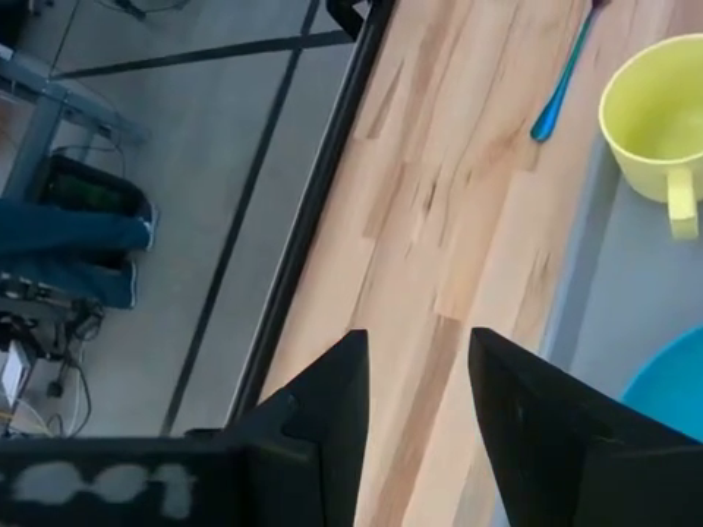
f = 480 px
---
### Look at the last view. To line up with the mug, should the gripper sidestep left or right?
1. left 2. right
2.

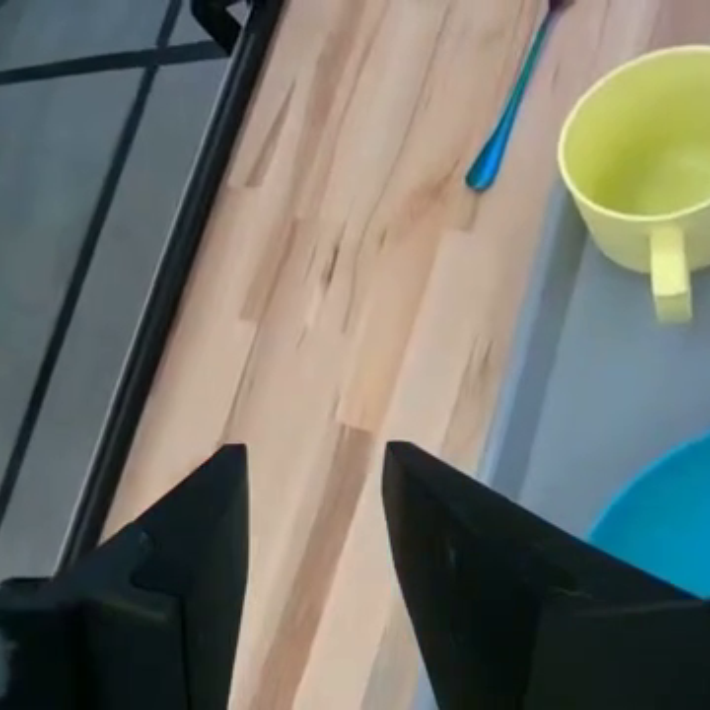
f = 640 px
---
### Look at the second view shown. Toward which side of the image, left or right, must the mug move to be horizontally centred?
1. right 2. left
2.

